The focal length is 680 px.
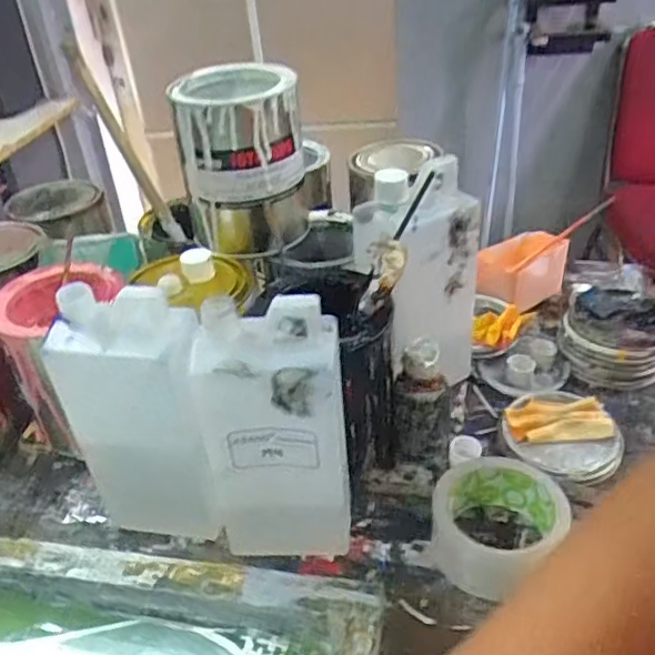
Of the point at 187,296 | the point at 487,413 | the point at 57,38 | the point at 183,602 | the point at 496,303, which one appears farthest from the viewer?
the point at 57,38

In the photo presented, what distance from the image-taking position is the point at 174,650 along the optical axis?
1.558 ft

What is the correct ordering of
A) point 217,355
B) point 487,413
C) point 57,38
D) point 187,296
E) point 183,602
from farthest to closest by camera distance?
point 57,38 → point 487,413 → point 187,296 → point 183,602 → point 217,355

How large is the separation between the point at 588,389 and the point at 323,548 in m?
0.32

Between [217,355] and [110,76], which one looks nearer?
[217,355]

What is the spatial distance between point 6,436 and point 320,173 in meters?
0.43

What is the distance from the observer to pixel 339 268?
58.5 cm

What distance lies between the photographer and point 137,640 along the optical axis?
1.577ft

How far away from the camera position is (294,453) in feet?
1.52

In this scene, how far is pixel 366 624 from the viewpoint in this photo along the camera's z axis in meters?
0.44

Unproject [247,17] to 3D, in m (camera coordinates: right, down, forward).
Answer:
(-0.237, -0.916, 2.003)

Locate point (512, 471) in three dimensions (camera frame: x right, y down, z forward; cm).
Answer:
(14.6, 11.4, 53.7)

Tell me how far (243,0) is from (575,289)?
1.54 metres

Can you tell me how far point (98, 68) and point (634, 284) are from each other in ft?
5.59

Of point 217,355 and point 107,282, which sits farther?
point 107,282

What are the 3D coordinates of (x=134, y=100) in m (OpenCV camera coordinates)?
(-0.603, -0.711, 2.124)

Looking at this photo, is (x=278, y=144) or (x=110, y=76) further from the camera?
(x=110, y=76)

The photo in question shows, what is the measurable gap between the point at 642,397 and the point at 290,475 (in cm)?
37.8

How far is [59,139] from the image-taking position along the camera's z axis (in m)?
2.01

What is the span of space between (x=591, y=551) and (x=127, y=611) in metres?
0.33

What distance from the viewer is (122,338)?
0.45 meters

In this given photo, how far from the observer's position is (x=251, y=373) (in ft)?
1.38

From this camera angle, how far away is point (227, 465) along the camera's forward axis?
18.76 inches
